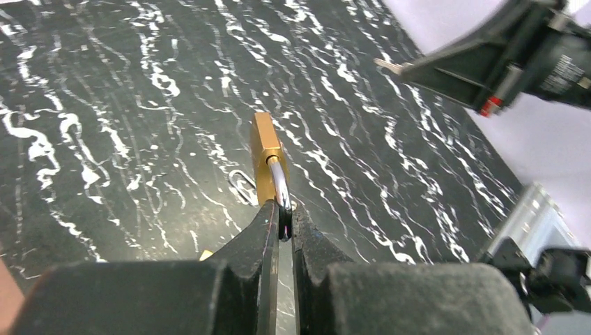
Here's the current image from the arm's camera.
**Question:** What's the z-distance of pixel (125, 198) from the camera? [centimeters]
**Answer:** It's 35.9 cm away.

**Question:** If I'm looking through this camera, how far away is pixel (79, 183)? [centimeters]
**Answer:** That's 34.6 cm.

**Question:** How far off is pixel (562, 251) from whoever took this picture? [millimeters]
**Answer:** I'd say 441 mm.

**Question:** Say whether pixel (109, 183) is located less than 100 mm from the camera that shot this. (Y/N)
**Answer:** N

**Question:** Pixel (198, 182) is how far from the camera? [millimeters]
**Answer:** Roughly 397 mm from the viewpoint.

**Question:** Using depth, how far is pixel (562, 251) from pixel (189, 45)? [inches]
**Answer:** Best guess: 25.2 in.

